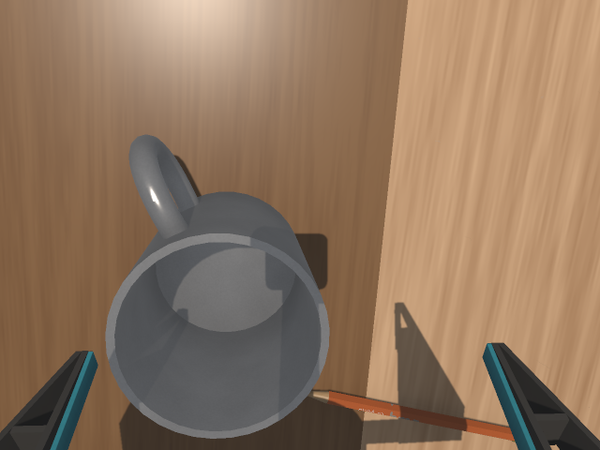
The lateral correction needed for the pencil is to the right.
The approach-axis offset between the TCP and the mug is 98 mm.
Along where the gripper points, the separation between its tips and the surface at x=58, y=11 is 156 mm.
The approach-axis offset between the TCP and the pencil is 76 mm.
